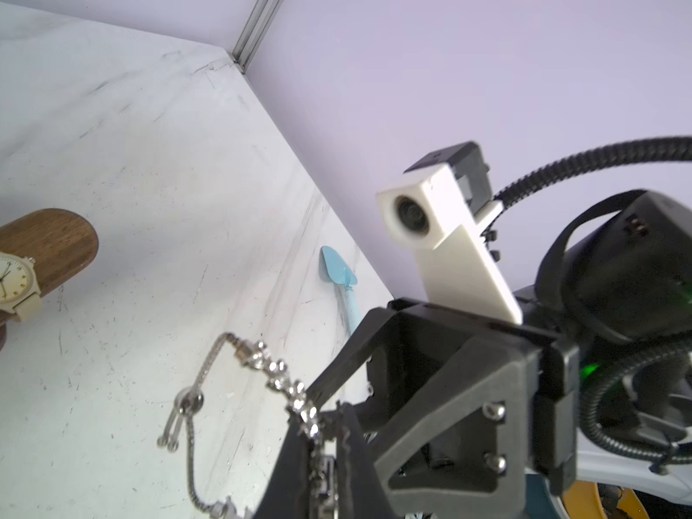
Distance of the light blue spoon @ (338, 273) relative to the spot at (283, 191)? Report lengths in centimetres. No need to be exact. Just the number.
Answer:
18
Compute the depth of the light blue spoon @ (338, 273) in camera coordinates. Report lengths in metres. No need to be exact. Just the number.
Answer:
0.52
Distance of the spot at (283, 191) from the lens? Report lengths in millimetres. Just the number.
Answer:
549
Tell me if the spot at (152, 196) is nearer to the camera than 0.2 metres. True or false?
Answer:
False.
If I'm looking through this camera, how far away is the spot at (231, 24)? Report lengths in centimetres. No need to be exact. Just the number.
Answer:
60
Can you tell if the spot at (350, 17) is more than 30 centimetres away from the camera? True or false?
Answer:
True.
